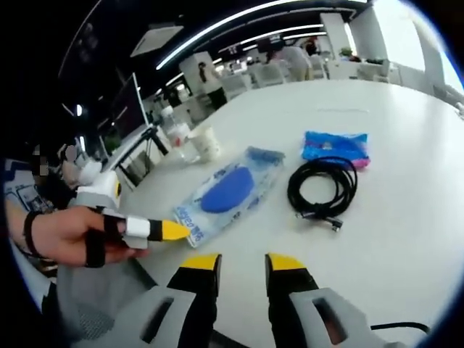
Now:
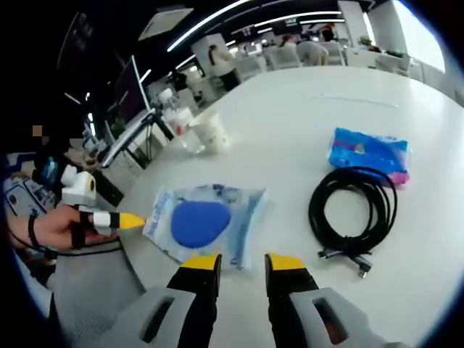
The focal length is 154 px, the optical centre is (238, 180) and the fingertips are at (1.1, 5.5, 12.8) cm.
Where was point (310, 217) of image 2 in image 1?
[289, 197]
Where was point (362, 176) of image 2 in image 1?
[330, 164]
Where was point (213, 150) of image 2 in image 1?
[207, 158]
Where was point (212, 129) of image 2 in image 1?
[207, 140]
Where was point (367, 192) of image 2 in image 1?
[333, 175]
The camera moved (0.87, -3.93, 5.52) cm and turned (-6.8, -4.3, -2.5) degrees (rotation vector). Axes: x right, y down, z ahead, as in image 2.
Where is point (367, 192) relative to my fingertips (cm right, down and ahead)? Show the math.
Match in image 1: (333, 175)
Lens distortion: too large to triangulate
Depth by eye ≈ 13.6 cm
Right of the camera ≈ 15.3 cm
Down from the camera ≈ 1.4 cm
Offset = (right, down, depth) - fingertips = (15.3, 1.4, 13.6) - (1.1, 5.5, 12.8) = (14.2, -4.1, 0.8) cm
Between the fingers? no
